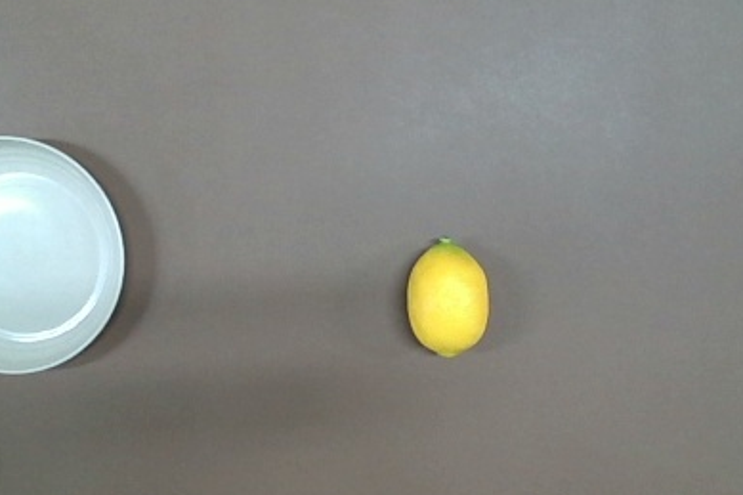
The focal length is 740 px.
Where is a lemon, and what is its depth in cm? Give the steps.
Location: (445, 287)
Endpoints: (447, 239), (447, 356)
Apparent size = 356 - 239 = 117 px
True size ≈ 9.0 cm
Depth = focal length × true size / apparent size = 740 × 9.0 / 117 = 56.9 cm
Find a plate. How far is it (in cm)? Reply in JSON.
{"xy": [8, 258], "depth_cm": 62.2}
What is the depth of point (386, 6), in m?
0.59
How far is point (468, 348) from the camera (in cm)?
61.6
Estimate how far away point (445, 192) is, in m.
0.60
